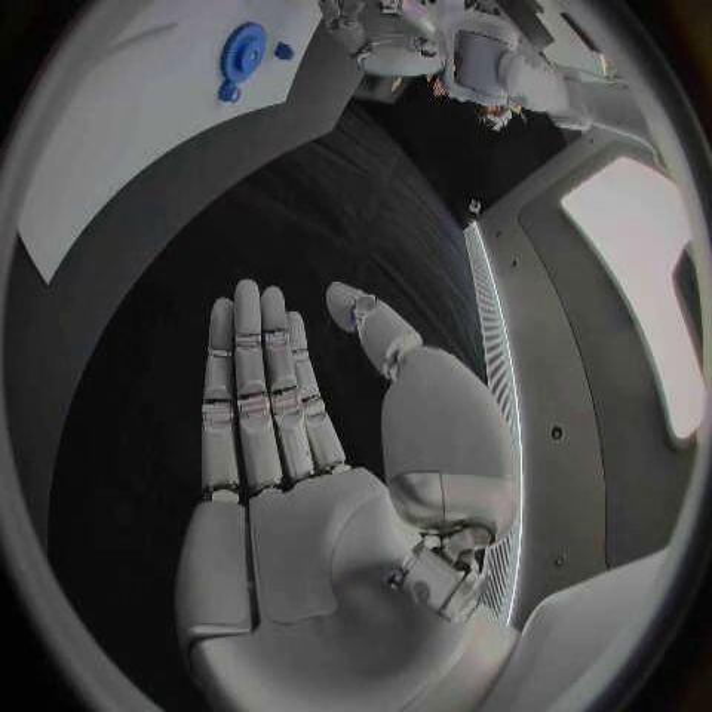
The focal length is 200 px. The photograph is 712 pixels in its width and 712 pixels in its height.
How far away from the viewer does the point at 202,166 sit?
0.183 meters

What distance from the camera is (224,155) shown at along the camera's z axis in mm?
211

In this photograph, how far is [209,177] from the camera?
0.213 metres

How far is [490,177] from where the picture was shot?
198.4 cm

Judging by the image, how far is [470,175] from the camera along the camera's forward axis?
6.679 feet

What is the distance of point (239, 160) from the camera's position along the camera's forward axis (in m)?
0.256
